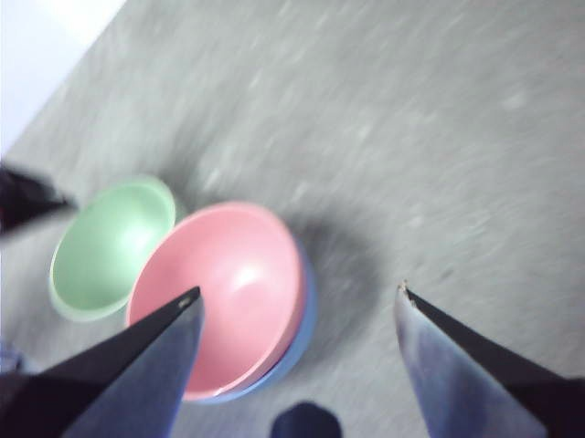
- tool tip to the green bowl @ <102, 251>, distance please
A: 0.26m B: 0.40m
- B: 0.40m
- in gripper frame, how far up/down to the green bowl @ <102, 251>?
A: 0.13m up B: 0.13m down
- B: 0.13m down
